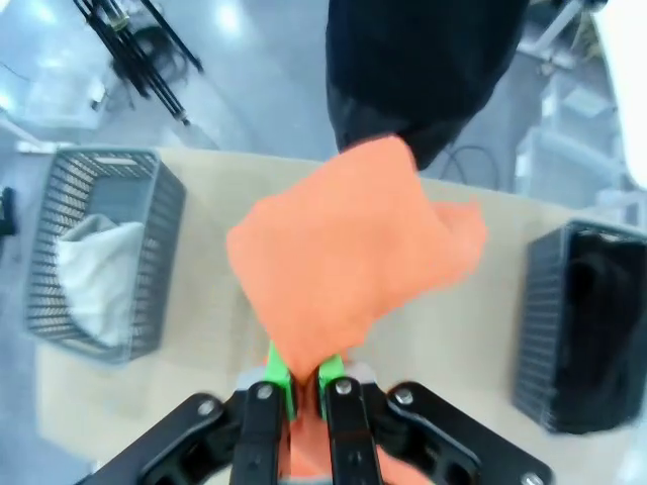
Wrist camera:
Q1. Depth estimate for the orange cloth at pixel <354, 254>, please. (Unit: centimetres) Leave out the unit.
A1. 12.6

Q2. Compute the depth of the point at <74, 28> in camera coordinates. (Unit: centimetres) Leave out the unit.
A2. 156.3

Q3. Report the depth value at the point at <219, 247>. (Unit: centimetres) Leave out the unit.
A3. 56.4

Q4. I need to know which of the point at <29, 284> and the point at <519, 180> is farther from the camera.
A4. point at <519, 180>

